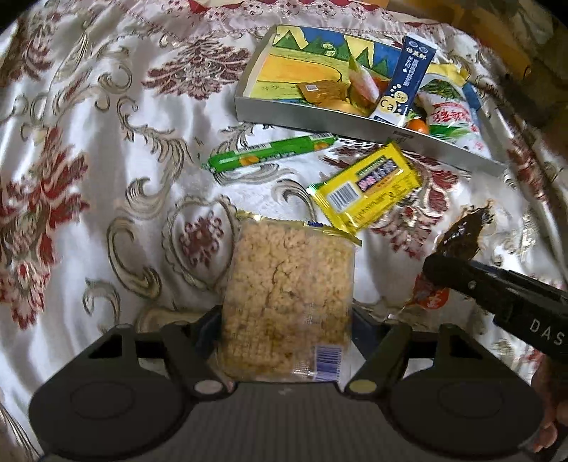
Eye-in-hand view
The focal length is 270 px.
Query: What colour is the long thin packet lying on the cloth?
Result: Green
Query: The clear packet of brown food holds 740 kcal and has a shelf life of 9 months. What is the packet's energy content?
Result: 740 kcal
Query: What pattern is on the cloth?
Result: It has ornate scrolls with flowers and leaves.
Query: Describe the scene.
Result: A black gripper reaches over a pale cloth with an ornate floral print. Several packets lie on the cloth, including a clear one with brown contents in the middle. Behind them is a grey-sided tray holding assorted items.
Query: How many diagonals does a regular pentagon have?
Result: Five
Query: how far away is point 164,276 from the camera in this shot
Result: 17.3 centimetres.
